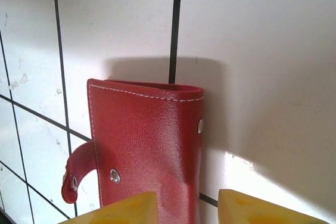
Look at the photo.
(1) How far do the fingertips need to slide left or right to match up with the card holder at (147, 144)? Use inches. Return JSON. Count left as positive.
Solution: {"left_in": 0.7}
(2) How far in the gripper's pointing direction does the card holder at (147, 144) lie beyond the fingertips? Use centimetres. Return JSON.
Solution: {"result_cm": 2.6}
